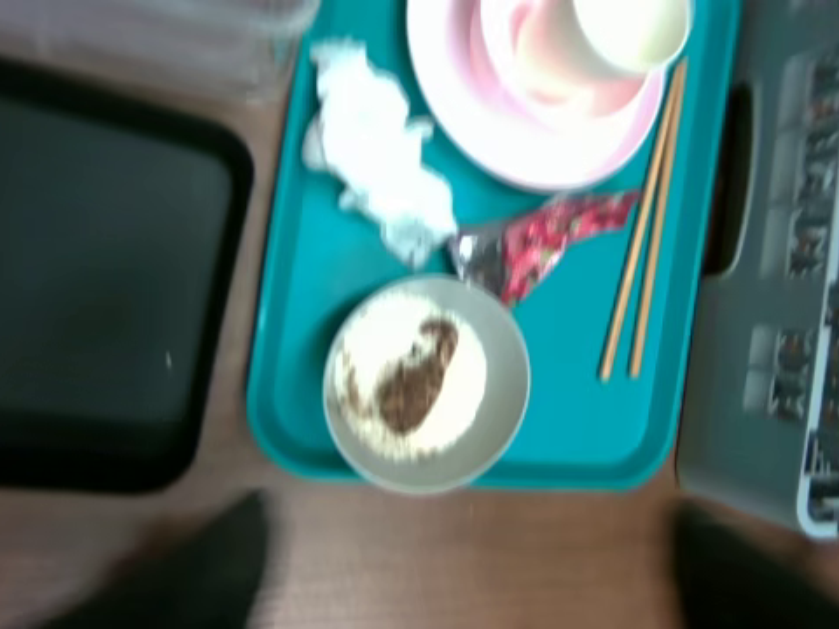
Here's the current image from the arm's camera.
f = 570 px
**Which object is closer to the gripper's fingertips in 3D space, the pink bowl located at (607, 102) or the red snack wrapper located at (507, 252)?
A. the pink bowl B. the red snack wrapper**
B.

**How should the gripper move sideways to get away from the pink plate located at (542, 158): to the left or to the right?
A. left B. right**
A.

